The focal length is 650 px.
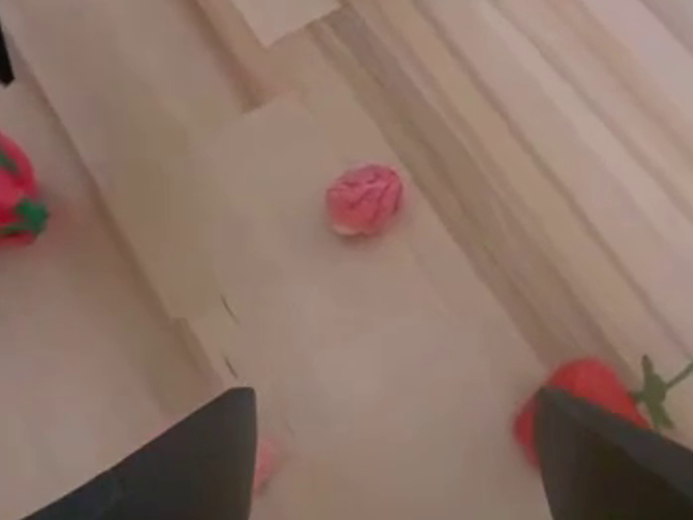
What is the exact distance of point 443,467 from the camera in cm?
23.0

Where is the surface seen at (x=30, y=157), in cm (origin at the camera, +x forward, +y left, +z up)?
(27.1, 13.2, 4.3)

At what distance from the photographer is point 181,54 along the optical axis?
289mm

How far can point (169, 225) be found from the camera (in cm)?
26.1

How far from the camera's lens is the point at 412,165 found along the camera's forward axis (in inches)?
10.70

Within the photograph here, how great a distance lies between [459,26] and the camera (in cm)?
29.6

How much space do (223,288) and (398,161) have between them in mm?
90

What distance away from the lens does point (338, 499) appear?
22.6cm

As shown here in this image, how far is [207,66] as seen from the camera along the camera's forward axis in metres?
0.29

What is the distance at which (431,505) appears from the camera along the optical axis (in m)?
0.23

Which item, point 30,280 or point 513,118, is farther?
point 513,118

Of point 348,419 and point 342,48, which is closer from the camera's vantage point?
point 348,419

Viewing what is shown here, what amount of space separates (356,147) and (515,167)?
6.7 cm

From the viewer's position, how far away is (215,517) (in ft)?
0.26

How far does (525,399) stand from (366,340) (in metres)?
0.06

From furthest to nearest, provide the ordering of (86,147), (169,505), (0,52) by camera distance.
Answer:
(86,147) > (0,52) > (169,505)

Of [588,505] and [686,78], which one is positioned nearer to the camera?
[588,505]

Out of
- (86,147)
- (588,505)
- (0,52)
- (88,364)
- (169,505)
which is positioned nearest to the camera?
(169,505)

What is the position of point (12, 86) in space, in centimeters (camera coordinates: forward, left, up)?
(28.3, 14.6, 7.6)

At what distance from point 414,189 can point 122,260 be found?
4.78 inches

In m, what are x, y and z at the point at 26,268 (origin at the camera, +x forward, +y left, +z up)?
(0.254, 0.127, -0.004)

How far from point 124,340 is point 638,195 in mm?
216
